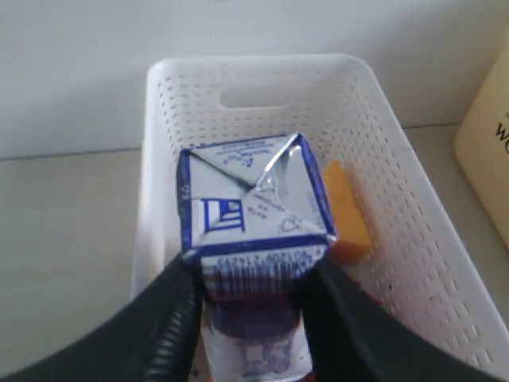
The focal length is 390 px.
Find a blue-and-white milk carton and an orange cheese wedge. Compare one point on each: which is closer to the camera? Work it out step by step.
Blue-and-white milk carton: pixel (252, 199), depth ≈ 10.0 cm
Orange cheese wedge: pixel (346, 211), depth ≈ 25.1 cm
Compare the depths: 10.0 < 25.1
Answer: blue-and-white milk carton
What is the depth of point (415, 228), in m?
0.202
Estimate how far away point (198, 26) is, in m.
0.247
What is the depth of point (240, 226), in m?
0.095
